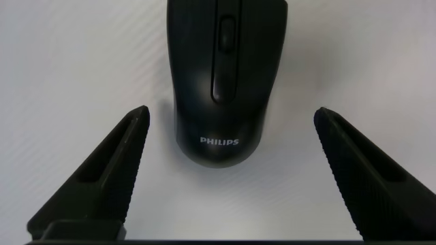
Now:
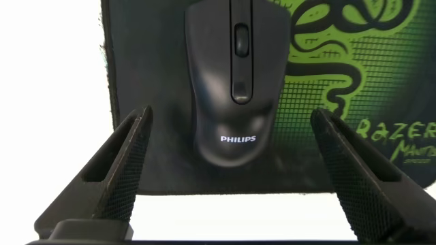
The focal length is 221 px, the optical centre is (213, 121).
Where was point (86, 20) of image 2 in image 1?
out of view
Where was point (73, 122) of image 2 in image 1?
[430, 151]
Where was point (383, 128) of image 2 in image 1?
out of view
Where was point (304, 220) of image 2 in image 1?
out of view
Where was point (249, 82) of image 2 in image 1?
moved
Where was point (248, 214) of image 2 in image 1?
out of view
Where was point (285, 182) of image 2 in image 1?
out of view
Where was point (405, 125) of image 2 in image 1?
out of view
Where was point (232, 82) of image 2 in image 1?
moved
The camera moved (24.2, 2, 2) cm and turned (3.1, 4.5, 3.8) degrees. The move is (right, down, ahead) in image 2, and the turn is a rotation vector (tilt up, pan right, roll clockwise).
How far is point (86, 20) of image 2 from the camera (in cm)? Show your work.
Match in image 1: out of view, so can't triangulate
Depth by eye ≈ 12.8 cm
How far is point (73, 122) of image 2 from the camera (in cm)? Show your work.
Match in image 1: (430, 151)
Lens distortion: small
Without the rotation = (430, 151) rotated by (-3.1, -4.5, -3.8) degrees = (401, 148)
Disparity in x = 401 - 73 = 328 px
Pixels from centre = 401 - 213 = 188 px
Depth = (focal length × move right - pixels from centre × move ahead) / disparity = (221 × 24.2 - 188 × 2) / 328 = (5348.2 - 376) / 328 = 4972.2 / 328 = 15.2 cm
